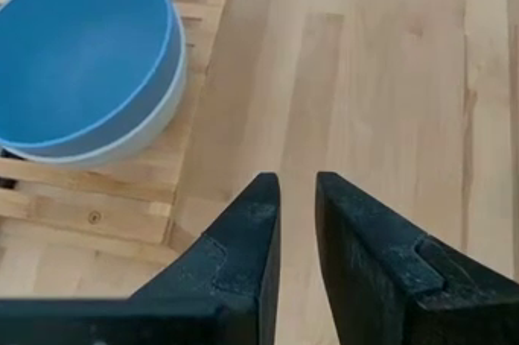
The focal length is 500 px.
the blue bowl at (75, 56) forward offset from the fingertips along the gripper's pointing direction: 11 inches
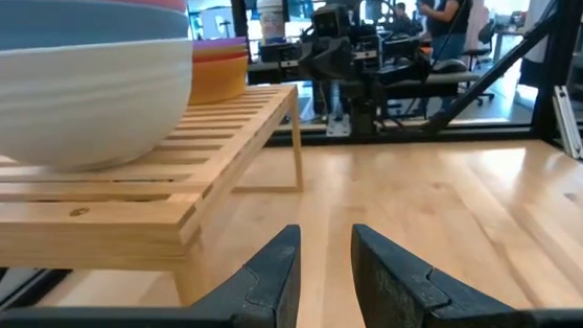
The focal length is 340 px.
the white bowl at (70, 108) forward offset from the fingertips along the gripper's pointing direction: 3 inches
